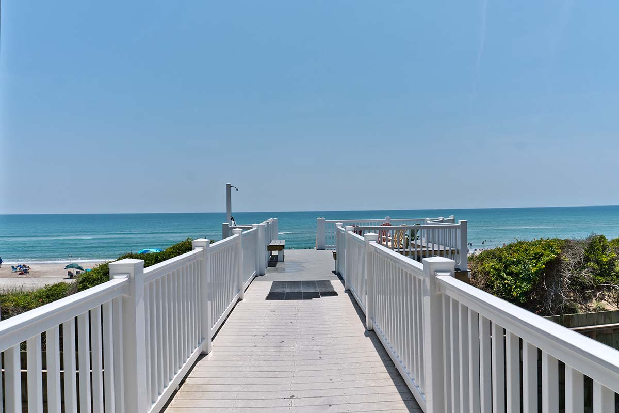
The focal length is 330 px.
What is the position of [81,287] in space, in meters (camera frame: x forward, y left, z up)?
(5.58, 3.84, -1.36)

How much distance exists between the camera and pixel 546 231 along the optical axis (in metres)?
47.8

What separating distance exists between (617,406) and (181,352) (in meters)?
6.02

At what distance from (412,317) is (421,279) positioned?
48 cm

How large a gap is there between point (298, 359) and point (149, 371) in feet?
5.39

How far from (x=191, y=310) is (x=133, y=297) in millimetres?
1372

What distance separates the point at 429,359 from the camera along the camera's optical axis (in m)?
2.11

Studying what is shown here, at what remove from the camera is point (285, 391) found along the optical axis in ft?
9.35

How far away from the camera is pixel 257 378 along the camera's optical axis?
3100 mm

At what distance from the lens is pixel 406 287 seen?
2734mm

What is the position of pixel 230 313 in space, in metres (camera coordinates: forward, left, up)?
(5.09, 1.21, -1.64)

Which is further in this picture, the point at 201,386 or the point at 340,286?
the point at 340,286

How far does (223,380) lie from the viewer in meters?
3.06

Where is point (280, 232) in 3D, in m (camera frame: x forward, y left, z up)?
(52.31, 4.52, -4.12)

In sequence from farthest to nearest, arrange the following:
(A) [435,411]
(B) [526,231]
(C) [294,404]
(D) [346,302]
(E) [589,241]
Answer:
(B) [526,231] > (E) [589,241] > (D) [346,302] > (C) [294,404] > (A) [435,411]

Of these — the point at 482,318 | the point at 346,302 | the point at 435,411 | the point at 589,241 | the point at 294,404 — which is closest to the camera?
the point at 482,318

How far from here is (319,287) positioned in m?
6.75

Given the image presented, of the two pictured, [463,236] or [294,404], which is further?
[463,236]

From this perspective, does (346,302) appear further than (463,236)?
No

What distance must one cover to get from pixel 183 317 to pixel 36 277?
28.3 metres

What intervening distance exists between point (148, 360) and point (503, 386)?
2.12m

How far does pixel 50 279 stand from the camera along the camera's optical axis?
903 inches

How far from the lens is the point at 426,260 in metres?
2.10
